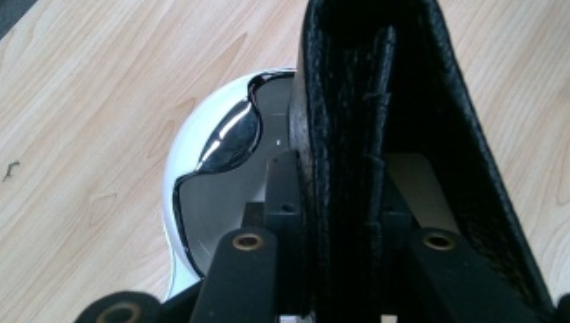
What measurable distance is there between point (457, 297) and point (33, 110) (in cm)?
36.2

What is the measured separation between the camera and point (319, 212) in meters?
0.080

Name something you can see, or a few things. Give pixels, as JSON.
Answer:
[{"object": "black leather wallet", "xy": [384, 126]}]

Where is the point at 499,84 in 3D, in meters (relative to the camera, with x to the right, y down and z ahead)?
(0.167, -0.060, 0.295)

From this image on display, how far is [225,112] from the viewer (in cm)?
18.2

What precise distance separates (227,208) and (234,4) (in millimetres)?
220

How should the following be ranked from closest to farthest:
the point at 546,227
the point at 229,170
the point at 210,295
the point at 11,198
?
the point at 210,295, the point at 229,170, the point at 546,227, the point at 11,198

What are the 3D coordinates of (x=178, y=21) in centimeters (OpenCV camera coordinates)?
(-9.3, -12.2, 33.0)

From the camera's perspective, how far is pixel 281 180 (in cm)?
9.6

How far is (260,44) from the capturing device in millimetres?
318

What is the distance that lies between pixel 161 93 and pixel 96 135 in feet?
0.207

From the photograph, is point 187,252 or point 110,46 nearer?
point 187,252

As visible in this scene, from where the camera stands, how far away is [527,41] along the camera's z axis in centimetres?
30.2

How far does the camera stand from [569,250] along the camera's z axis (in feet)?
0.862

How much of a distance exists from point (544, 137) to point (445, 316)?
0.287m

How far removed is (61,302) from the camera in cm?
28.1

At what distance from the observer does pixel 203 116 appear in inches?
7.38

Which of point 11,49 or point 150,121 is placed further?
point 11,49
